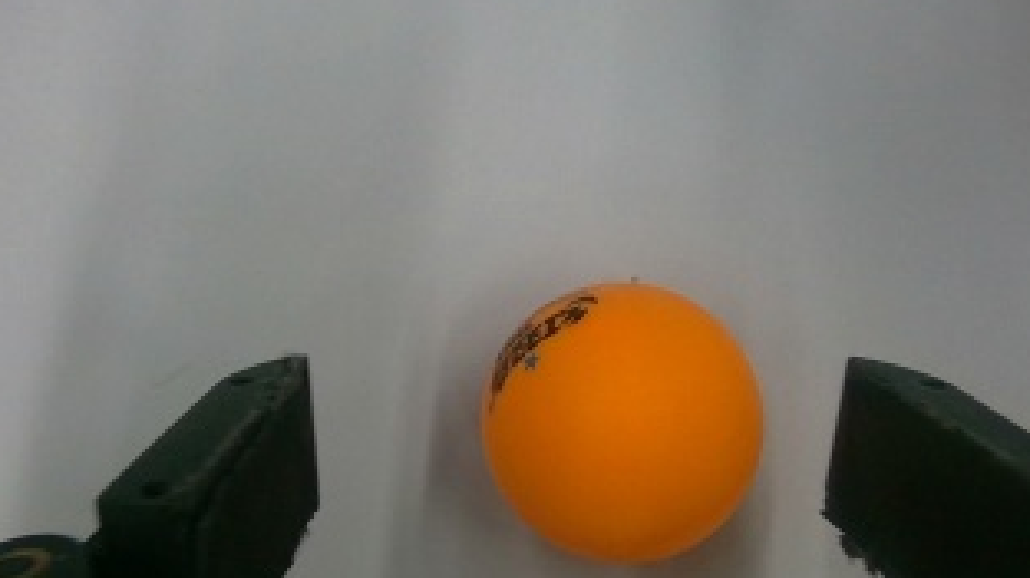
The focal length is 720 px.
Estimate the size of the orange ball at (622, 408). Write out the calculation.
Real size ~ 3.8 cm
Endpoints: (622, 285), (622, 563)
Size in the image = 563 - 285 = 278 px
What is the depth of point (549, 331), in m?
0.095
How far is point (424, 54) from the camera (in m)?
0.143
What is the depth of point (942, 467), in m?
0.075
